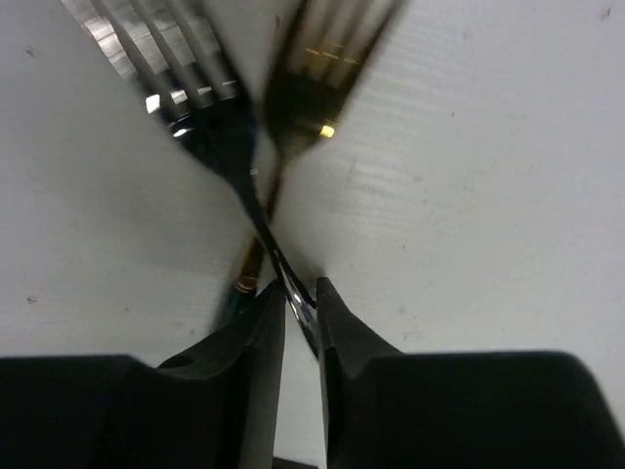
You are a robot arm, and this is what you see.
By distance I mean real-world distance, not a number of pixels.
Operator: Between the spot at x=66, y=347 and the spot at x=424, y=90, what's the distance?
Robot: About 16.9 cm apart.
Operator: From this vantage point, how far off is the spot at x=23, y=328?
Robot: Maybe 15.0 cm.
Operator: Is the spot at x=66, y=347 at a shallower depth than the spot at x=164, y=380? Yes or no?
Robot: No.
Operator: Tell me if the spot at x=424, y=90 is farther away than the spot at x=568, y=213. Yes or no?
Robot: No.
